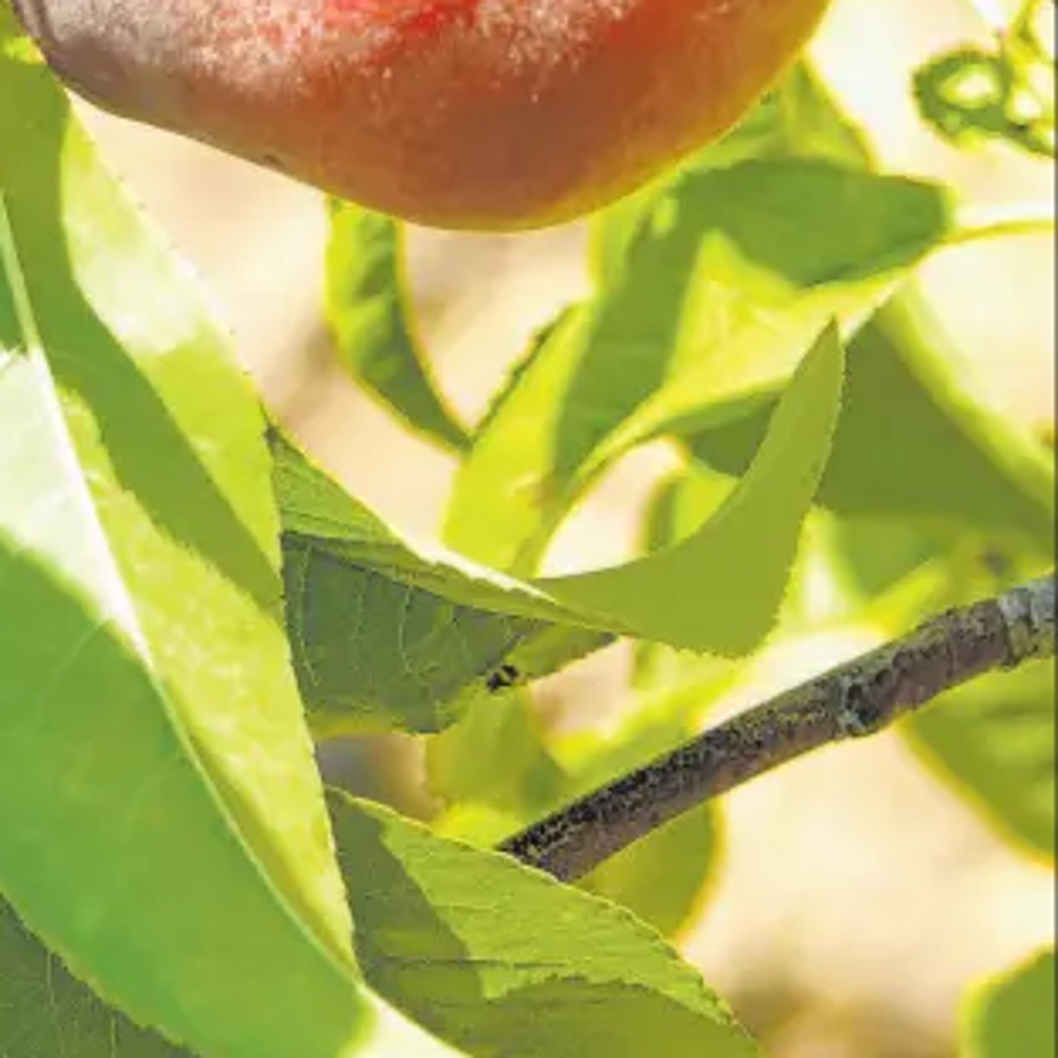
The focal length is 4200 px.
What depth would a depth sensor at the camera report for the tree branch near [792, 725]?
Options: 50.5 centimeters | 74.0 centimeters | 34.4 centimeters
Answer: 34.4 centimeters
